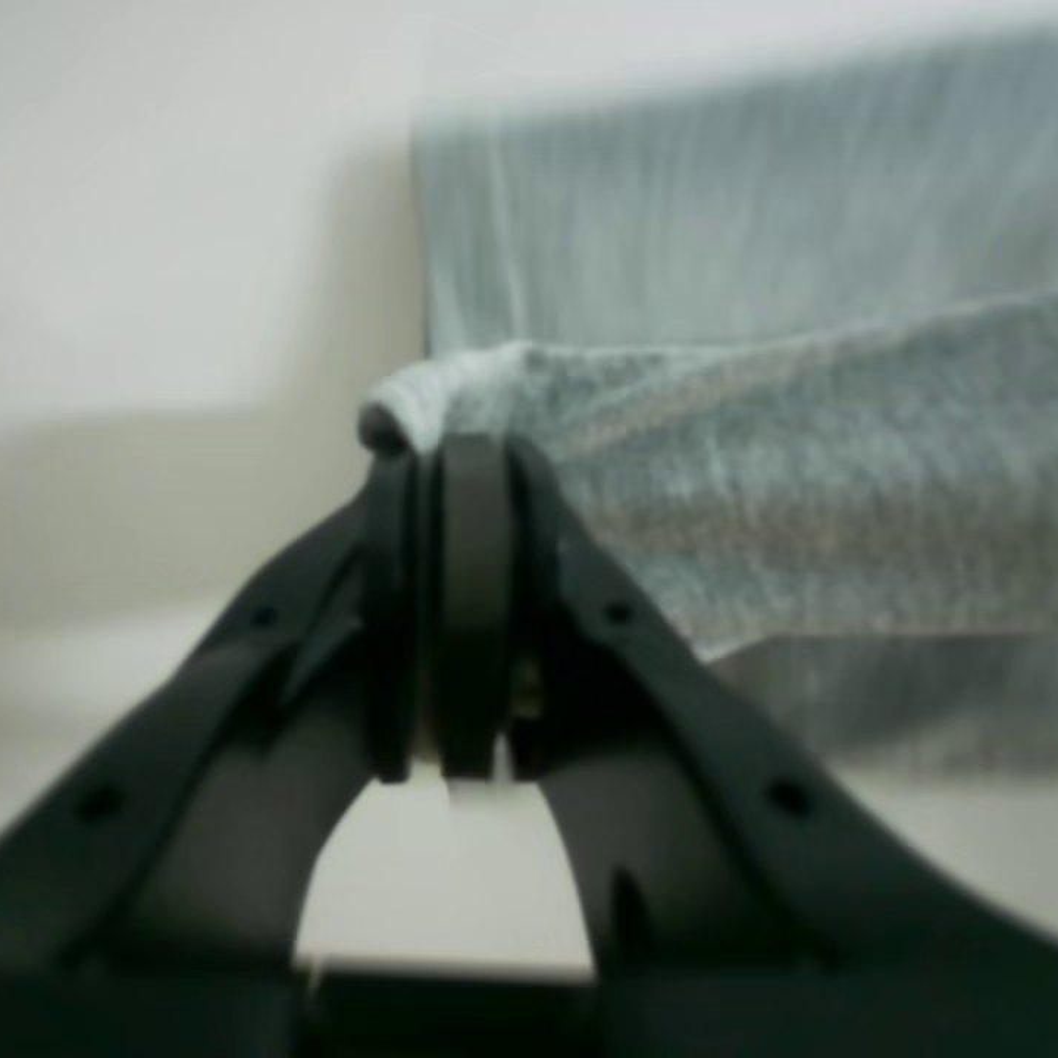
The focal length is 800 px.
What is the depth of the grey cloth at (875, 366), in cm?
17.3
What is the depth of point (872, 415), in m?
0.161
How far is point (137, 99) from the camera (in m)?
0.210
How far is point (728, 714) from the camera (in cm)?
7.0
